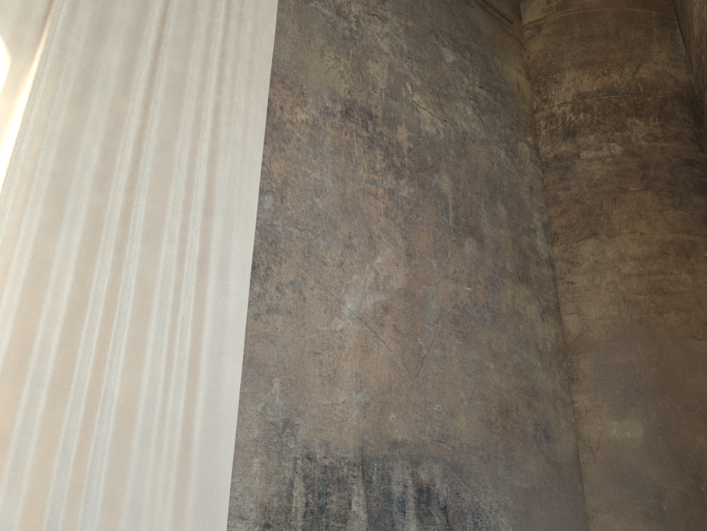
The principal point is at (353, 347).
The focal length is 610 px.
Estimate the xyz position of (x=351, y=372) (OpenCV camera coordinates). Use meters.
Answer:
(-0.01, 0.20, 4.82)

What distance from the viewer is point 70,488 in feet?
10.5

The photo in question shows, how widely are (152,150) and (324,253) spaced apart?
5.05ft

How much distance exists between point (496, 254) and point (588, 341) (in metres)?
1.42

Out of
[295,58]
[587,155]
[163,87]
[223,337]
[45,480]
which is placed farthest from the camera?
[587,155]

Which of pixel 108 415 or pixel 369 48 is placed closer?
pixel 108 415

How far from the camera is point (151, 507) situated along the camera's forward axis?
343 centimetres

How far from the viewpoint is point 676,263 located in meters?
6.85

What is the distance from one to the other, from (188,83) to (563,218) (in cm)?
477

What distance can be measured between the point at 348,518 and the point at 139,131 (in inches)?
121

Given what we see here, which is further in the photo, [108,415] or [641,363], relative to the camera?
[641,363]

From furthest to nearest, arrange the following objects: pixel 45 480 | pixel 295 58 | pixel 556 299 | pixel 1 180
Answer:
pixel 556 299, pixel 295 58, pixel 1 180, pixel 45 480

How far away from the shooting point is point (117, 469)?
11.1ft

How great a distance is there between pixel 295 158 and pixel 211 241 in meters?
1.42

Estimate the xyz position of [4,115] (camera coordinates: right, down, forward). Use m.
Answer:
(-2.10, -1.40, 3.65)

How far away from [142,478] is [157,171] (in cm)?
208

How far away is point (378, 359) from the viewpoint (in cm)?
504

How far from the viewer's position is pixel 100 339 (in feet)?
11.6

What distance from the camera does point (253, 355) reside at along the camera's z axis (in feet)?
14.2

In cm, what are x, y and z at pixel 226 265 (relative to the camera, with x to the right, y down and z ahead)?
(-89, -58, 424)

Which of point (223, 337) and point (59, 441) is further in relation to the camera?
point (223, 337)

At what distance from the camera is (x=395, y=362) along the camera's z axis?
5.15m

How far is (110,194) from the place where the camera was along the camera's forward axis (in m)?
3.84
